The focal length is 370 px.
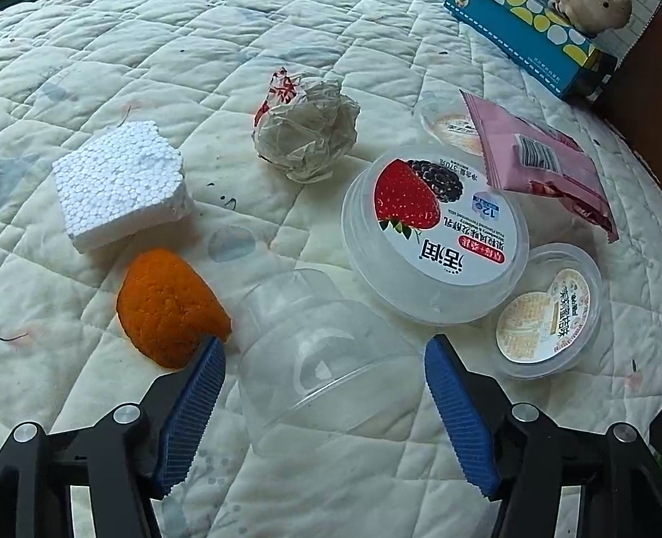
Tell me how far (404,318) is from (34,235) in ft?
0.636

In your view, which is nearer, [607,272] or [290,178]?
[290,178]

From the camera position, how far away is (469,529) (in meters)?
0.128

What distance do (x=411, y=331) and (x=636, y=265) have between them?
0.783ft

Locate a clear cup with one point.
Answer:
(324, 349)

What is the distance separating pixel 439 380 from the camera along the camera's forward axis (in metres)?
0.105

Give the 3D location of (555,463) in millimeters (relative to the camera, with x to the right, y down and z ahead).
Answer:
(46, 40, 59)

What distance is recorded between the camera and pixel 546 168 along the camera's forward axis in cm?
18.1

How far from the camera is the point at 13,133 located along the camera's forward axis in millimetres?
171

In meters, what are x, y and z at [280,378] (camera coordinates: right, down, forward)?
(-0.021, 0.045, 0.149)

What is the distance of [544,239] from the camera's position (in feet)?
0.743

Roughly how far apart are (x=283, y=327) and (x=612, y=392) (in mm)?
209

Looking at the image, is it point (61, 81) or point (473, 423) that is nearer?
point (473, 423)

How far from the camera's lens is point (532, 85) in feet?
1.177

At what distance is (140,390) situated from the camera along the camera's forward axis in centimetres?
13.2

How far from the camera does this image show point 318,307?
0.168 meters

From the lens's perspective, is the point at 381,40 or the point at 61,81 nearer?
the point at 61,81

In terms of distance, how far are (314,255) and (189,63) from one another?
18.7cm
